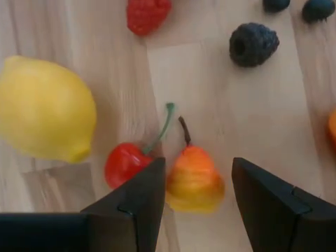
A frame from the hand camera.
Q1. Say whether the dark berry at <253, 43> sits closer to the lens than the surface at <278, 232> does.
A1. No

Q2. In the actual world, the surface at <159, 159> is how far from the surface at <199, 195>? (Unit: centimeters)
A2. 2.5 cm

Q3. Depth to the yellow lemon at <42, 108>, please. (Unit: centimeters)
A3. 9.7 cm

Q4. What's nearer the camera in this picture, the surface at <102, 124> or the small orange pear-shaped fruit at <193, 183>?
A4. The small orange pear-shaped fruit at <193, 183>

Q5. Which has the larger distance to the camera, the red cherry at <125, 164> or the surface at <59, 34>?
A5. The surface at <59, 34>

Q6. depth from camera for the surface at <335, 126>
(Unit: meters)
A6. 0.110 m

